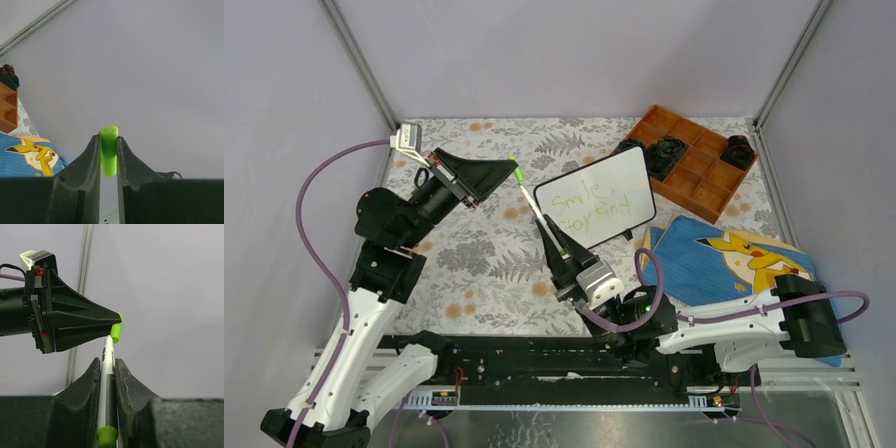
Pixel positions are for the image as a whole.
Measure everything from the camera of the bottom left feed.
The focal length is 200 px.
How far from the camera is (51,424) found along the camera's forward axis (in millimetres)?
35

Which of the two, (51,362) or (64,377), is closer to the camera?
(51,362)

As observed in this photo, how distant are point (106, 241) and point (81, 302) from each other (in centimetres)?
70.2

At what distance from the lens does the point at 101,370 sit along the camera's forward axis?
0.436ft

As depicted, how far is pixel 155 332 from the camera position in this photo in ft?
2.612

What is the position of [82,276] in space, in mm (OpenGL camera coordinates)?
(-133, 269, -920)

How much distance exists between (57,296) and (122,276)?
0.629m

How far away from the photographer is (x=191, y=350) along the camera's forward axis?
73.7cm

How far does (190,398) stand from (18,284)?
0.733 m

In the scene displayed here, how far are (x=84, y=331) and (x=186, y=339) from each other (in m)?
0.587

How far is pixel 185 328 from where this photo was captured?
73.8 centimetres

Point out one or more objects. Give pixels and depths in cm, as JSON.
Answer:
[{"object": "cap", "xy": [116, 331], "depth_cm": 22.9}]

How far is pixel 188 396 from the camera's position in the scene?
29.96 inches

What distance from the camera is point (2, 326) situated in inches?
8.96

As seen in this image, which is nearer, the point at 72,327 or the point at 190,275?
the point at 72,327

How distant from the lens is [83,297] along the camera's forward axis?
0.818ft

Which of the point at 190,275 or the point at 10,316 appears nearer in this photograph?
the point at 10,316

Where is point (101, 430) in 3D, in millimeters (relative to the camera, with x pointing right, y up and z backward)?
(-5, -42, -90)
